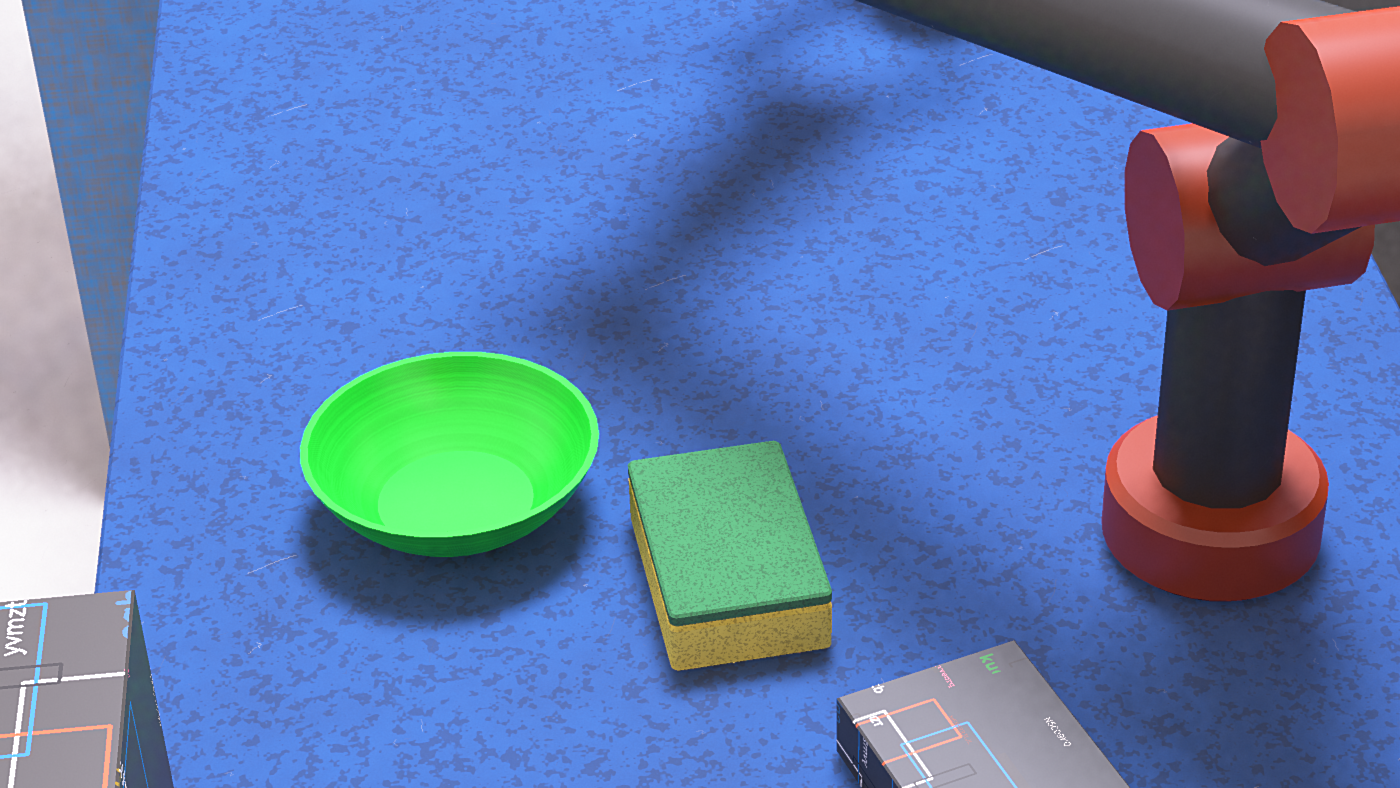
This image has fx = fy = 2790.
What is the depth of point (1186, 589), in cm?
107.4
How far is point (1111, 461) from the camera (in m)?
1.10
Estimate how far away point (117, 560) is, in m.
1.12
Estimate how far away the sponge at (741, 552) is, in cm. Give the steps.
True size ≈ 6.6 cm
Edges: (644, 567), (814, 541)
Size in the image = √((814 - 644)² + (567 - 541)²) = 172 px
Distance from the camera = focal length · true size / size in the image = 2790 · 6.6 / 172 = 107.1 cm
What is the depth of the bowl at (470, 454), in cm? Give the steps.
True size ≈ 11.7 cm
Edges: (300, 454), (594, 454)
Size in the image = 594 - 300 = 294 px
Distance from the camera = focal length · true size / size in the image = 2790 · 11.7 / 294 = 111.0 cm
